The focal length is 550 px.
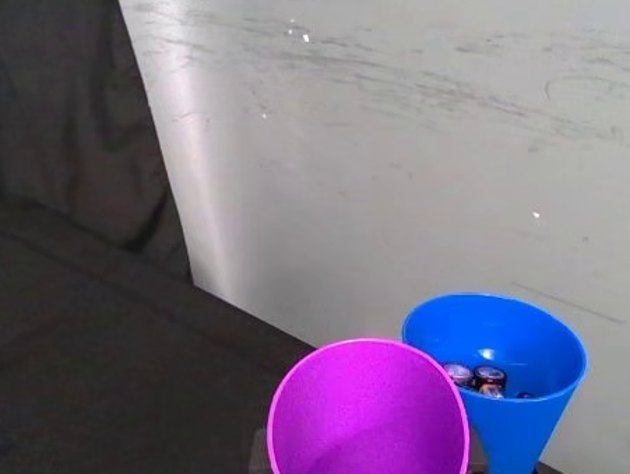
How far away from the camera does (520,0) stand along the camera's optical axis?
509mm

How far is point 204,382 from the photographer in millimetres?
427

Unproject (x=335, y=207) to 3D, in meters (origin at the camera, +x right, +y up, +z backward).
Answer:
(0.030, 0.040, -0.773)

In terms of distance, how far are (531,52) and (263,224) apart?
502 mm

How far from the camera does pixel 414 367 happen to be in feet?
0.51

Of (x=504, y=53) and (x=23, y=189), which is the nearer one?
(x=504, y=53)

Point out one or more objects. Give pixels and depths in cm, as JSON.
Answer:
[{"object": "purple cup", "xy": [369, 439], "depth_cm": 17.2}, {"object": "blue cup", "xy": [510, 368], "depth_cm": 23.0}]

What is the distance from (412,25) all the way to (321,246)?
1.139 ft

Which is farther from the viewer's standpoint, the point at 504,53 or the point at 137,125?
the point at 137,125

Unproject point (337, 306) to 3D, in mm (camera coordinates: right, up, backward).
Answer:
(35, -110, -859)

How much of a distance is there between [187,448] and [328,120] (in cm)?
46.9

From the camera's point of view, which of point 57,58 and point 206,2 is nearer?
point 57,58

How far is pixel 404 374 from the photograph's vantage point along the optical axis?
0.522 ft

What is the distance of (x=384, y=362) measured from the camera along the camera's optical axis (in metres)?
0.16

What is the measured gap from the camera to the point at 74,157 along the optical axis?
0.79 m

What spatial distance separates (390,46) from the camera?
61.9cm

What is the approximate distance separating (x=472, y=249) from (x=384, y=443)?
0.50m

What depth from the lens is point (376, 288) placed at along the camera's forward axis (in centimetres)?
78.3
